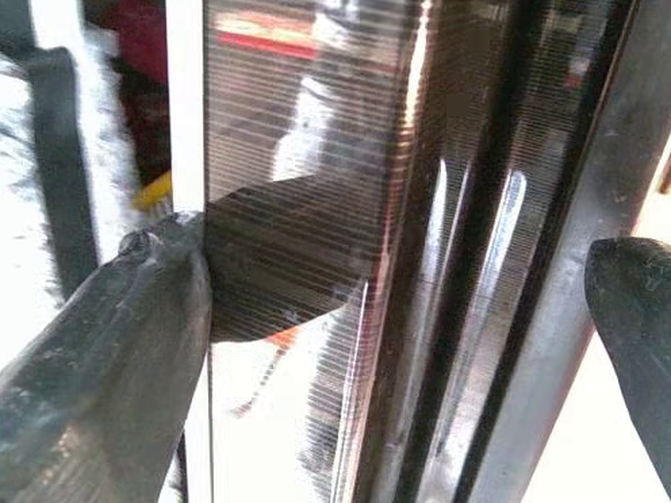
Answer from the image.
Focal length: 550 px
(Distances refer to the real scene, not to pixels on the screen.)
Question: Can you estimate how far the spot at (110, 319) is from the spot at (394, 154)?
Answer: Roughly 4.2 cm.

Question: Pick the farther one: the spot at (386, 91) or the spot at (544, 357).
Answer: The spot at (544, 357).

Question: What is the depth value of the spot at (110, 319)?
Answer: Roughly 6.6 cm.

